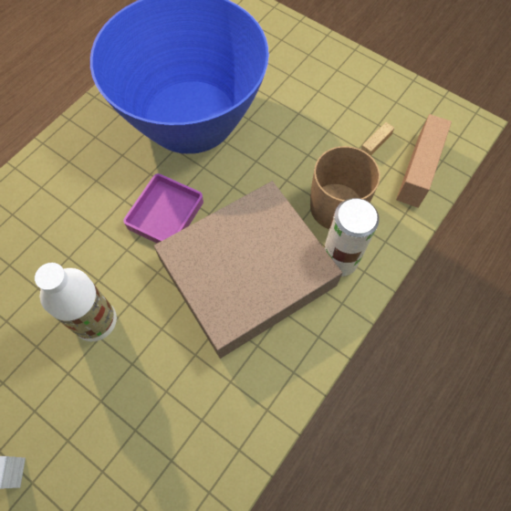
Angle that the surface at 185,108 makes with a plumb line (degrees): 90°
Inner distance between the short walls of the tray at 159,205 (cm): 8.8 cm
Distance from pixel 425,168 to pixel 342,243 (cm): 20.6 cm
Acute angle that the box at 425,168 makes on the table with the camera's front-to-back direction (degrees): 22°
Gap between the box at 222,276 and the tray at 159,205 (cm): 0.5 cm
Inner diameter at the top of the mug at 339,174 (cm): 8.4 cm
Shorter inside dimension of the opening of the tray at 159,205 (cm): 7.6 cm
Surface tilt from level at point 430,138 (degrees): 0°
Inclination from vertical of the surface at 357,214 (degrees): 90°
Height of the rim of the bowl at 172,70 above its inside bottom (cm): 13.0 cm
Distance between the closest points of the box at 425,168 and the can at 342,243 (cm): 10.9 cm
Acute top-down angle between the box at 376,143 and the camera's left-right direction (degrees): 47°
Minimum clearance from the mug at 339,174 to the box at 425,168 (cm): 4.8 cm
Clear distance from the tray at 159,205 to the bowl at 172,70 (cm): 4.2 cm
